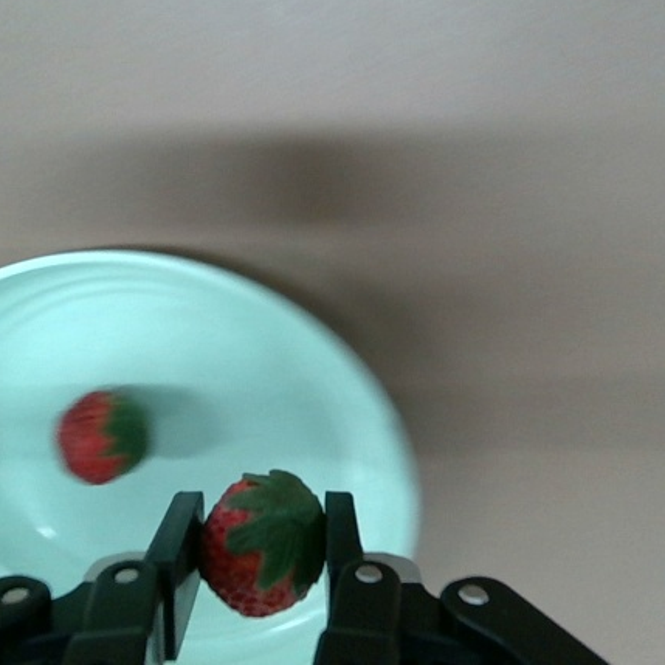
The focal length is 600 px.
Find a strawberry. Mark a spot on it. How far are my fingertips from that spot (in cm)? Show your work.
Where the fingertips would meet: pixel (261, 526), depth: about 16.4 cm
Strawberry: pixel (261, 544), depth: about 13.5 cm
Ahead = object depth - fingertip depth = 13.5 - 16.4 = -2.9 cm
Right of the fingertips: about 0.2 cm
Down from the fingertips: about -0.7 cm
Straight-line distance = sqrt(ahead^2 + right^2 + down^2) = sqrt((-2.9)^2 + 0.2^2 + (-0.7)^2) = 3.0 cm
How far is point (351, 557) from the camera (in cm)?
12.6
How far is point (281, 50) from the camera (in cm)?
18.3
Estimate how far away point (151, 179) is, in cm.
19.9
